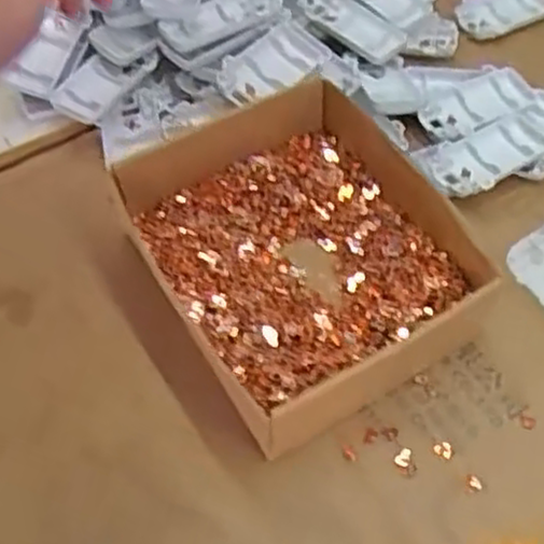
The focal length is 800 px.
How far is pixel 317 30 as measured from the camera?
0.659 m

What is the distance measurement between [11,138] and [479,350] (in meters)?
0.383

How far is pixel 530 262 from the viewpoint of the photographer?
0.573m

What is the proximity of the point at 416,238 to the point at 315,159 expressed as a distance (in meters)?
0.099

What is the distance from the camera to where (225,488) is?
486mm

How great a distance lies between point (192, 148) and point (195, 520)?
0.244 m

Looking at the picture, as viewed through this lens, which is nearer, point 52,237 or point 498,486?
point 498,486

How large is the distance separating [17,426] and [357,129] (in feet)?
1.003

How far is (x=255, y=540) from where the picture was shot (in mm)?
469

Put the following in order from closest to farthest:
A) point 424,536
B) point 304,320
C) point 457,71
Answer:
point 424,536 → point 304,320 → point 457,71

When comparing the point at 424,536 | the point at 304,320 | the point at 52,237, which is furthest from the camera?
the point at 52,237

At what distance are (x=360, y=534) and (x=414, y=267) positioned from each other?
7.01 inches

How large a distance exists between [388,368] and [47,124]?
1.066ft

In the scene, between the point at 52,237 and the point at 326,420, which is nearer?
the point at 326,420

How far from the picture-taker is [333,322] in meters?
0.526

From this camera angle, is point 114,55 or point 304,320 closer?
point 304,320

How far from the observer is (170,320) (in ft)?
1.782

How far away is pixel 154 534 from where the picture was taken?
474mm

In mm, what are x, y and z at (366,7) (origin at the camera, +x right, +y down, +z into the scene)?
(82, -228, 676)

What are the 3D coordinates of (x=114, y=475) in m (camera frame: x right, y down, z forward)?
(-0.096, 0.124, 0.493)

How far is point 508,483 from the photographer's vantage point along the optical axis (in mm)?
486

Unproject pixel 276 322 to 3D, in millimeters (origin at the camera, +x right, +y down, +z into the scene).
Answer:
(3, 33, 518)

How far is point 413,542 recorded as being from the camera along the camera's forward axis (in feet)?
1.534
